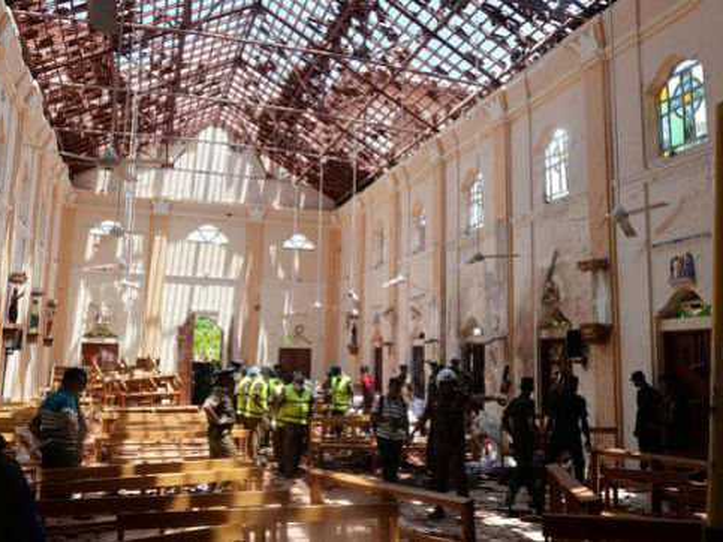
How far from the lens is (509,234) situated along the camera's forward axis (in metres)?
15.0

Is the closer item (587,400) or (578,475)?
(578,475)

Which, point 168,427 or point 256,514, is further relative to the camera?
point 168,427

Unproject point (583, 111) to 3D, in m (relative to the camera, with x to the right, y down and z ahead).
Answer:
(4.17, -3.00, 12.72)

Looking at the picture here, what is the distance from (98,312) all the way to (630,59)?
19.5m

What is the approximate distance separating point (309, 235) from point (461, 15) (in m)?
14.2

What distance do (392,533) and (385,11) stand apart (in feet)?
45.3

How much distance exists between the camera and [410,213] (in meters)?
20.8

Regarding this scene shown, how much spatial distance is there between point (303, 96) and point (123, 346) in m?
10.8

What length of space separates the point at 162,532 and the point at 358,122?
54.3 ft

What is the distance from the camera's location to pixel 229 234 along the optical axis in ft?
86.1

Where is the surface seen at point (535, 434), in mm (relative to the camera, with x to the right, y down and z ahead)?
(2007, 1893, 7824)

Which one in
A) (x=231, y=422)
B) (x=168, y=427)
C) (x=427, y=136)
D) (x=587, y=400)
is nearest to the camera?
(x=231, y=422)

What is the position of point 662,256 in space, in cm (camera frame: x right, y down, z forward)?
(467, -22, 1048)

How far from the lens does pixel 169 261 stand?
25339 millimetres

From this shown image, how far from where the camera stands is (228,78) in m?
23.2

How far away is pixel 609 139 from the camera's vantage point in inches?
466

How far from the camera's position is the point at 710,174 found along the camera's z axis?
9.51 metres

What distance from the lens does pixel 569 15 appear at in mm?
12657

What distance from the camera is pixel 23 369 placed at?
1716 cm

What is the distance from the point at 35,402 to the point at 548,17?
527 inches

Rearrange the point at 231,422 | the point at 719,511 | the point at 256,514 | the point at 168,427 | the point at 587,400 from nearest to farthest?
the point at 719,511, the point at 256,514, the point at 231,422, the point at 168,427, the point at 587,400

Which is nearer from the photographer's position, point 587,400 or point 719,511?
point 719,511
